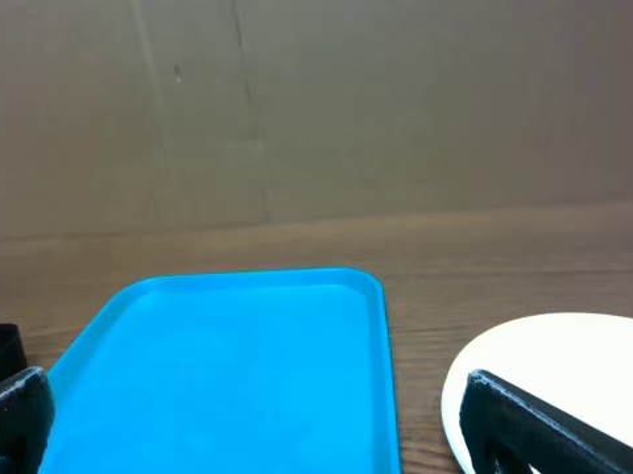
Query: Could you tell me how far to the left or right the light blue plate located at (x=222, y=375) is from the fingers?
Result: left by 3 cm
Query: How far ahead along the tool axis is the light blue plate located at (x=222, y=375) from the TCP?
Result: about 21 cm
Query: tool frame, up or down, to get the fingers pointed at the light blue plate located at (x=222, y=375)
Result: down
